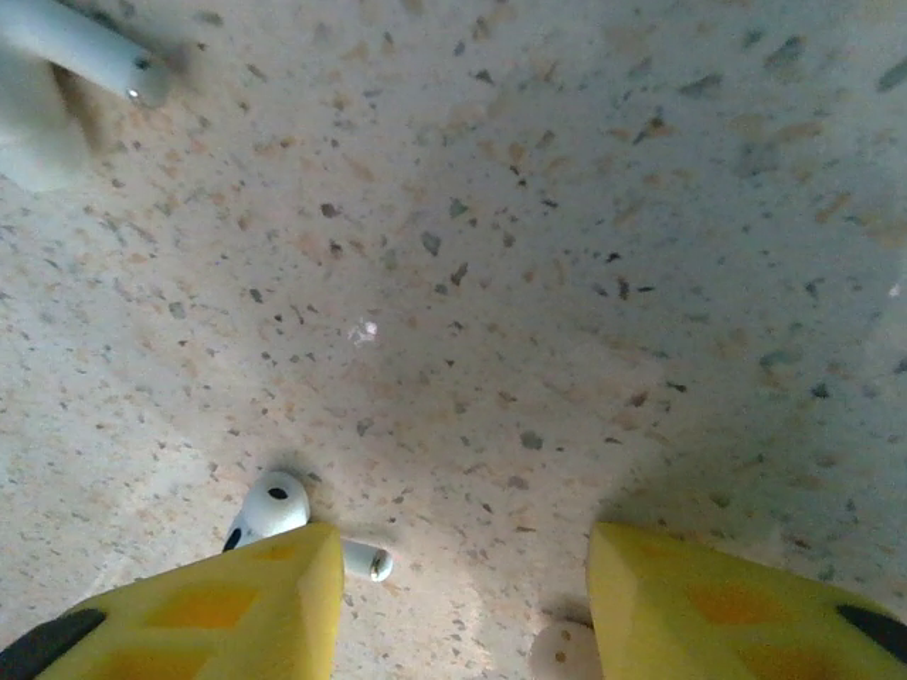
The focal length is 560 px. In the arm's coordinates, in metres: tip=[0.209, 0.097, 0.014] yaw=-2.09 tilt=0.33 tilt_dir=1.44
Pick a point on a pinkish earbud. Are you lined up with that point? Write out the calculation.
Pinkish earbud: pixel (567, 655)
Spot straight below the gripper: (474, 522)
Error right in the image ≈ 0.019 m
Error up in the image ≈ -0.025 m
Image right, in the arm's axes = (cos(yaw), sin(yaw)) = (cos(-2.09), sin(-2.09)) = (-0.496, -0.868)
Image up, in the arm's axes = (-sin(yaw), cos(yaw)) = (0.868, -0.496)
Move = error right × image right + error up × image up = 0.019 × (-0.496, -0.868) + (-0.025) × (0.868, -0.496) = (-0.031, -0.004) m
Goal = tip + move = (0.209, 0.097) + (-0.031, -0.004) = (0.178, 0.093) m
Length of the move = √((-0.031)² + (-0.004)²) = 0.031 m
Lined up (within 0.02 m)? 0.031 ≥ 0.02, so no
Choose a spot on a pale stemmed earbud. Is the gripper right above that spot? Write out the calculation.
Pale stemmed earbud: pixel (82, 51)
Spot straight below the gripper: (474, 522)
Error right in the image ≈ -0.046 m
Error up in the image ≈ 0.074 m
Image right, in the arm's axes = (cos(yaw), sin(yaw)) = (cos(-2.09), sin(-2.09)) = (-0.496, -0.868)
Image up, in the arm's axes = (-sin(yaw), cos(yaw)) = (0.868, -0.496)
Move = error right × image right + error up × image up = -0.046 × (-0.496, -0.868) + 0.074 × (0.868, -0.496) = (0.087, 0.003) m
Goal = tip + move = (0.209, 0.097) + (0.087, 0.003) = (0.296, 0.100) m
Length of the move = √(0.087² + 0.003²) = 0.087 m
Lined up (within 0.02 m)? 0.087 ≥ 0.02, so no
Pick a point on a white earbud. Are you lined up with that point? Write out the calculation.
White earbud: pixel (272, 512)
Spot straight below the gripper: (474, 522)
Error right in the image ≈ -0.038 m
Error up in the image ≈ -0.002 m
Image right, in the arm's axes = (cos(yaw), sin(yaw)) = (cos(-2.09), sin(-2.09)) = (-0.496, -0.868)
Image up, in the arm's axes = (-sin(yaw), cos(yaw)) = (0.868, -0.496)
Move = error right × image right + error up × image up = -0.038 × (-0.496, -0.868) + (-0.002) × (0.868, -0.496) = (0.017, 0.034) m
Goal = tip + move = (0.209, 0.097) + (0.017, 0.034) = (0.226, 0.131) m
Length of the move = √(0.017² + 0.034²) = 0.038 m
Lined up (within 0.02 m)? 0.038 ≥ 0.02, so no
